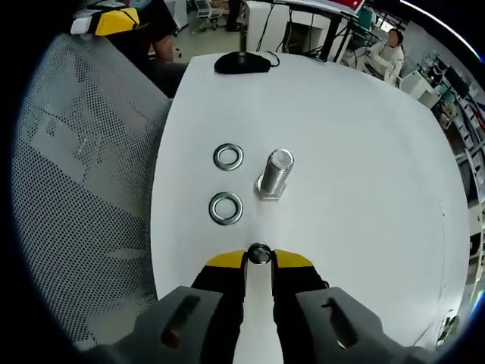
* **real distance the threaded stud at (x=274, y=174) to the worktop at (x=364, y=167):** 16.6 cm.
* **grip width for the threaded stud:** 1.9 cm.
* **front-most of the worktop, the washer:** The washer.
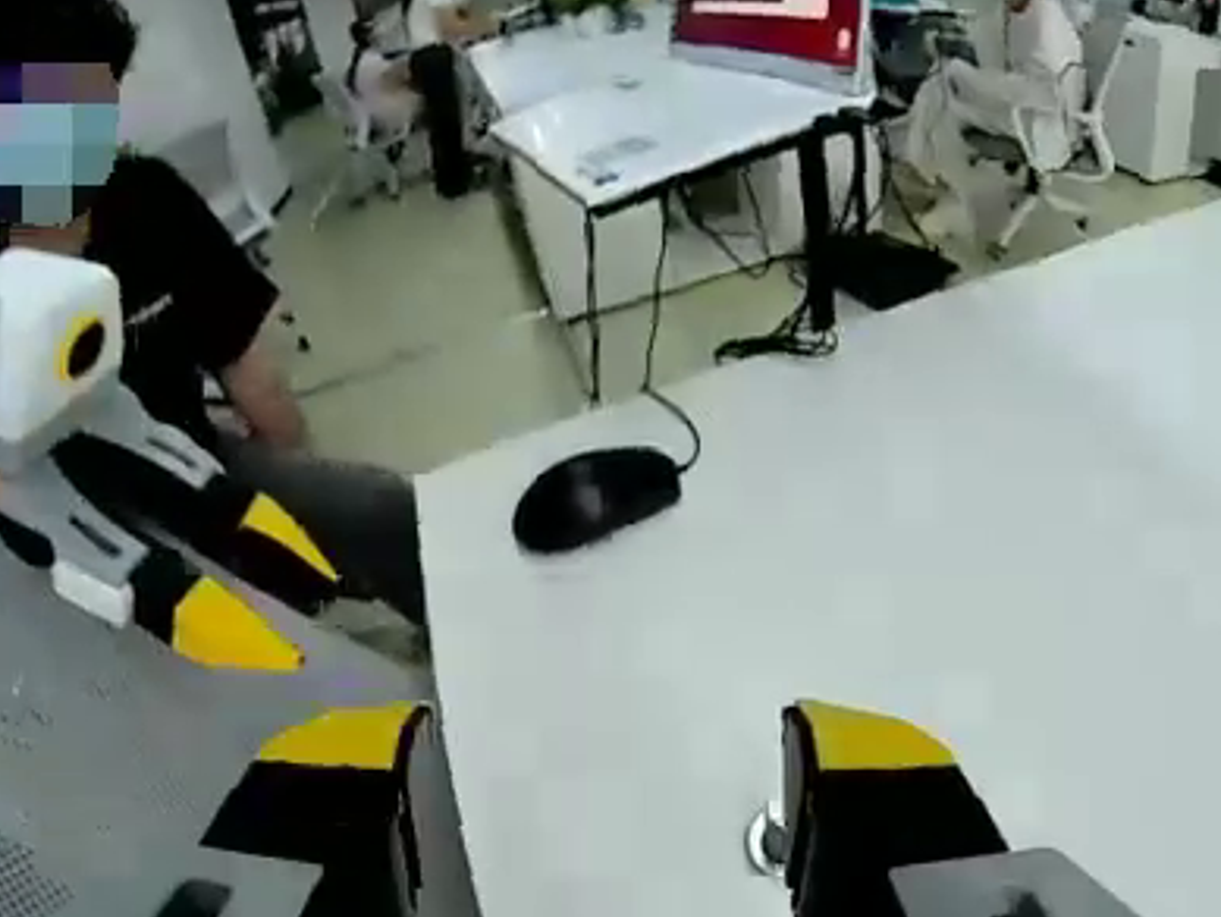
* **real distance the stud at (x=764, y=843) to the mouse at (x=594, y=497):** 23.4 cm.
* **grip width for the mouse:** 5.5 cm.
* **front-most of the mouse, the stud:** The stud.
